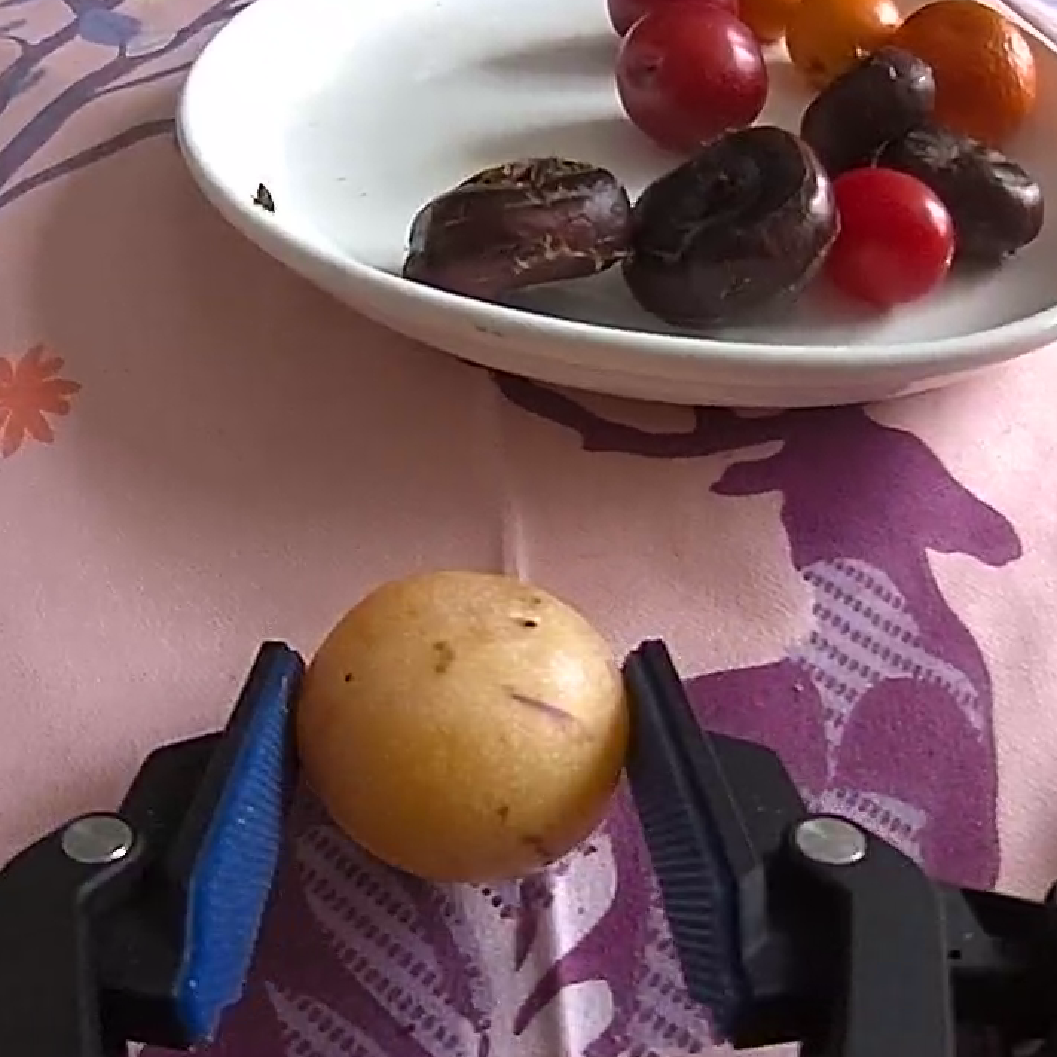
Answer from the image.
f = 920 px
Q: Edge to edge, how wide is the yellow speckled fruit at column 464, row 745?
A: 4.0 cm
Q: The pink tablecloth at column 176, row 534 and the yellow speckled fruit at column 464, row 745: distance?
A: 8.6 cm
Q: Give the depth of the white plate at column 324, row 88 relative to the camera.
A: 25.1 cm
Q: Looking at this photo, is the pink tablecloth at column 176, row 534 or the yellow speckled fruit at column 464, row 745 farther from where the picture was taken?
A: the pink tablecloth
